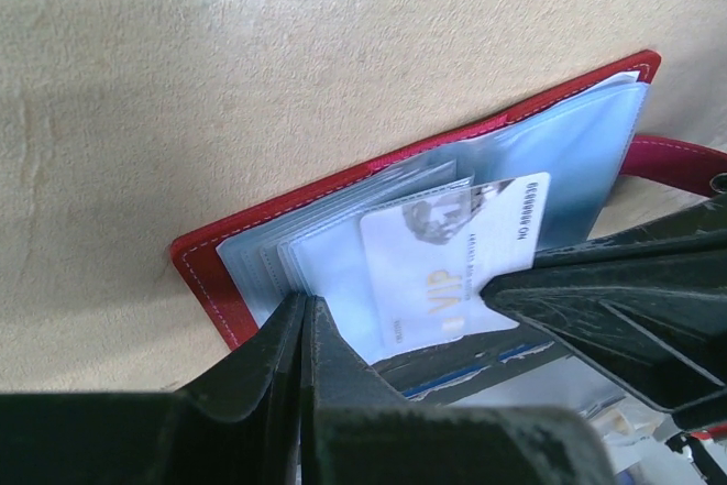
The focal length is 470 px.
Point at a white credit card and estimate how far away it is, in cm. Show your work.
Location: (451, 260)
Opposite edges: (369, 281), (536, 245)
Apparent size = √((536 - 369)² + (281 - 245)²) = 171 px
Physical size ≈ 5.6 cm
Distance from the camera = focal length × physical size / apparent size = 470 × 5.6 / 171 = 15.4 cm
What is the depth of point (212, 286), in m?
0.136
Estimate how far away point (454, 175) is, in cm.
13.9
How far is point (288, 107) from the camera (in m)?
0.106
